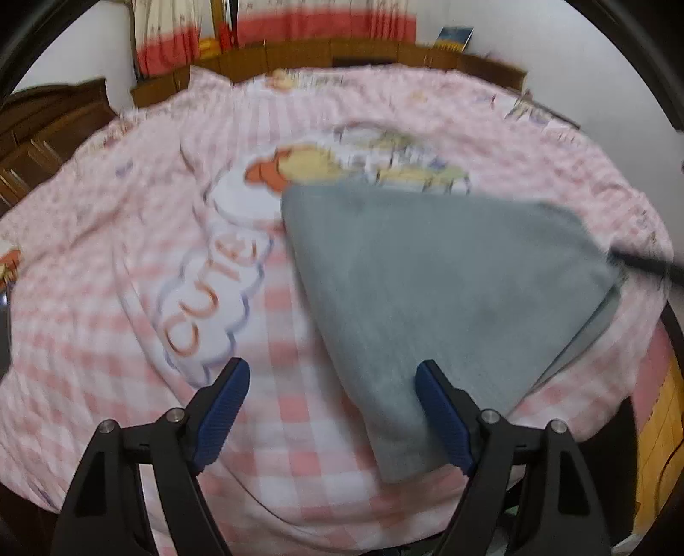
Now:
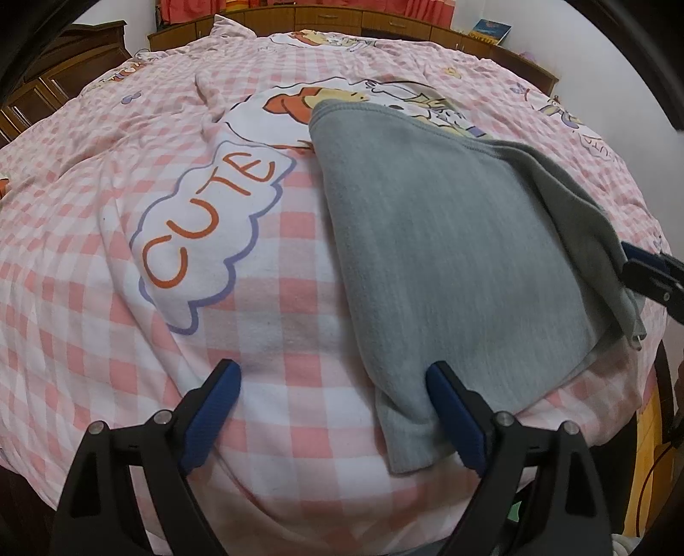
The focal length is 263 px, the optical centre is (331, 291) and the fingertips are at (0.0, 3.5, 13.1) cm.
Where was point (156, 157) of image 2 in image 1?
[159, 241]
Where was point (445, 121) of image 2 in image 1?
[406, 163]
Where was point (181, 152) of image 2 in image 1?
[179, 235]
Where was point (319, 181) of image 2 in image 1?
[292, 255]
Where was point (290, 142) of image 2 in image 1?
[269, 215]
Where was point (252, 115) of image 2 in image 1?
[234, 188]
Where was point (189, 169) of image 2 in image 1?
[189, 253]
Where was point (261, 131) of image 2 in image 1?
[244, 206]
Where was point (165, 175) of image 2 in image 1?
[170, 260]
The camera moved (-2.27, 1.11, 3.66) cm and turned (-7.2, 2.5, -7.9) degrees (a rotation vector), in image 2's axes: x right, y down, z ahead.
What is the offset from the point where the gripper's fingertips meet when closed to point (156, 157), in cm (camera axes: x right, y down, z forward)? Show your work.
Same point in image 1: (159, 241)
Lens distortion: too large to triangulate
Estimated depth ≈ 15.7 cm
Right of the camera ≈ -14.2 cm
Down from the camera ≈ -10.9 cm
From the fingertips = (right, down, depth) − fingertips = (-14.2, -10.9, 15.7) − (0.0, 3.5, 13.1) = (-14.2, -14.4, 2.6) cm
Between the fingers? no
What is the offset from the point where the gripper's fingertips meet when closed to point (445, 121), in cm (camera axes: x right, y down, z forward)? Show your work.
Same point in image 1: (406, 163)
Lens distortion: too large to triangulate
Estimated depth ≈ 22.1 cm
Right of the camera ≈ 12.4 cm
Down from the camera ≈ -18.5 cm
From the fingertips = (right, down, depth) − fingertips = (12.4, -18.5, 22.1) − (0.0, 3.5, 13.1) = (12.4, -22.0, 9.0) cm
Between the fingers? no
